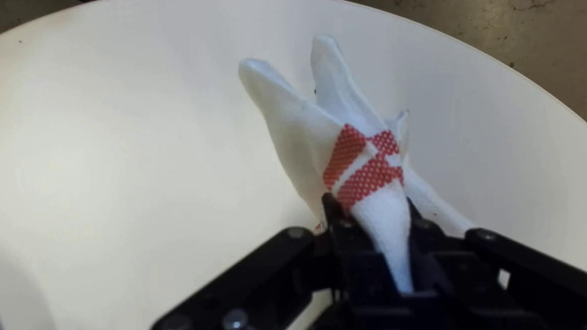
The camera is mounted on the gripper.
1. Who is nearer to the camera, pixel (548, 262) or pixel (450, 108)?
Pixel (548, 262).
2. Range to pixel (125, 304)? I need it in centimetres.
About 32.7 centimetres.
3. I need the actual distance from pixel (450, 108) to pixel (143, 208), not the on-screen one. I need it in centimetres.
About 26.7 centimetres.
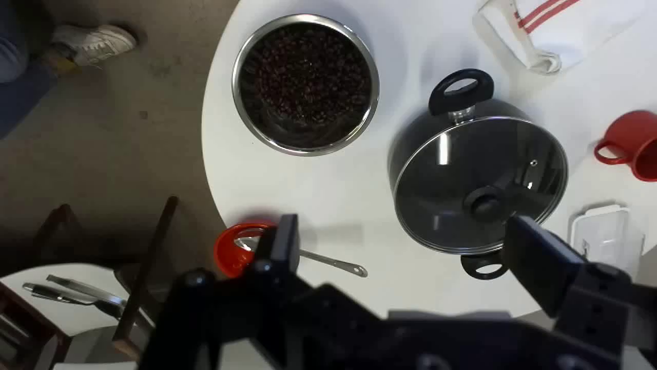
4. Who is nearer to the camera, the pot seen at (467, 180) or pixel (85, 86)?
The pot seen at (467, 180).
5. Range to pixel (466, 148)? I need it in centimetres.
About 55.1 centimetres.
6. I need the actual distance from pixel (160, 164) to pixel (563, 191), not the on-screen one. I need it in centimetres.
About 152.6 centimetres.
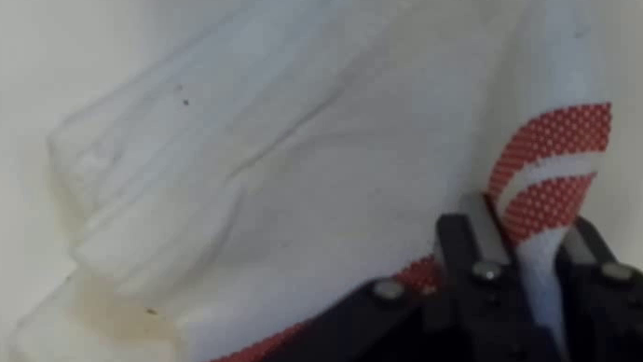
7. Who is nearer to the camera, pixel (27, 39) or pixel (563, 234)?
Pixel (563, 234).
8. Range to the towel seen at (345, 147)? I need it in centimetres.
About 18.1 centimetres.
9. I need the actual distance from pixel (603, 2) to the towel seen at (345, 147), not the on-screen one. I need it in centimetres.
About 9.3 centimetres.
